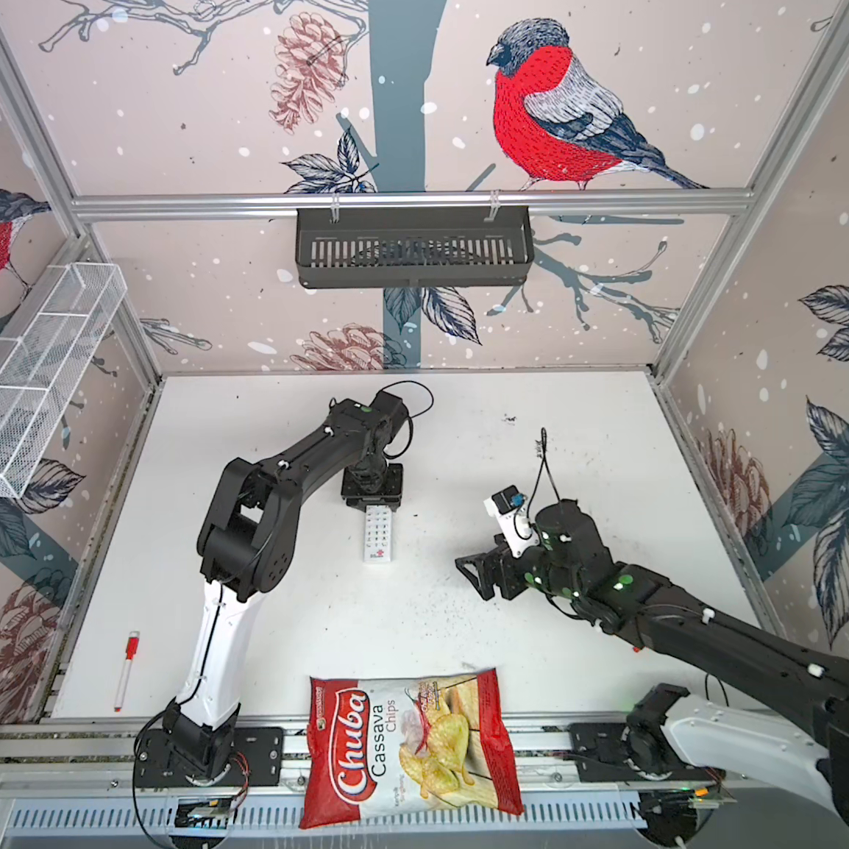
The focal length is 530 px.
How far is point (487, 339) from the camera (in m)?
1.244
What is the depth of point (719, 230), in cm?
100.9
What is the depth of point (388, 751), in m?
0.711
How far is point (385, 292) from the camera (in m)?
1.151
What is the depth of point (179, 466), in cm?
109.6
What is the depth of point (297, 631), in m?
0.872
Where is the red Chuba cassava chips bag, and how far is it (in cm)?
(379, 750), 71.4 cm
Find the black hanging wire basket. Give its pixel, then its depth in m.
(332, 251), 0.973 m
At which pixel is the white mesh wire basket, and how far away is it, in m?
(7, 424), 0.749 m
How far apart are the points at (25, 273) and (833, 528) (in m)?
1.325
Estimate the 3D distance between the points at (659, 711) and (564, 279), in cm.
80.0
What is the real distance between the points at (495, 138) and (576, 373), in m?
0.576
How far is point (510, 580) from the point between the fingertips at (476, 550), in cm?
10.8
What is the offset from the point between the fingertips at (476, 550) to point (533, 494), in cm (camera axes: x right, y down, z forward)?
6.0, -10.4, -10.2
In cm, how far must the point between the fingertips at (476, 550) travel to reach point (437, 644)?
16.5
